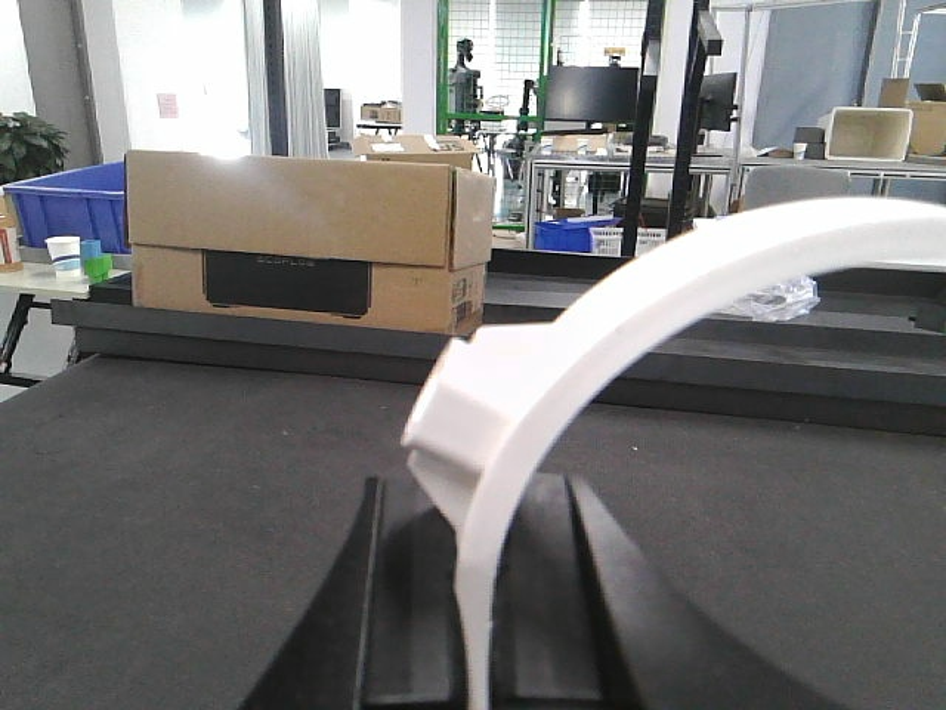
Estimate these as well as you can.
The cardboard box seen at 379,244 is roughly 21 cm across.
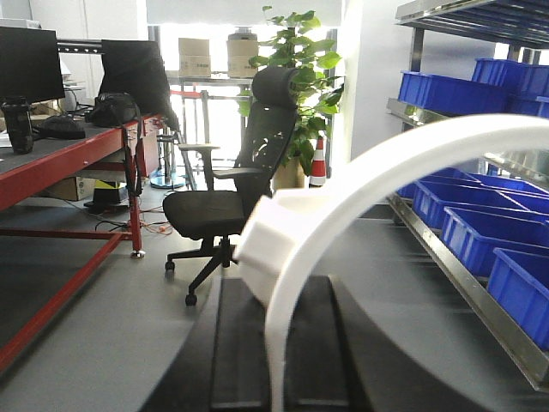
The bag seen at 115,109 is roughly 17 cm across.
